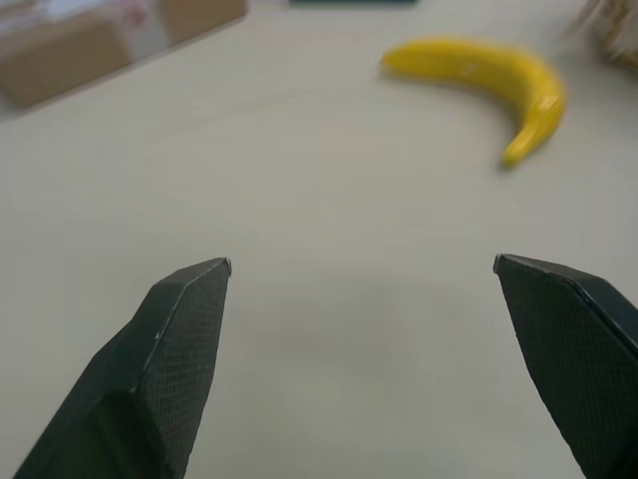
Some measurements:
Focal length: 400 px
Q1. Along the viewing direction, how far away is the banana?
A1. 10.3 inches.

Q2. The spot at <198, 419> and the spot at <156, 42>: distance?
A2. 17.1 inches.

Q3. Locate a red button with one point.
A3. Red button not found.

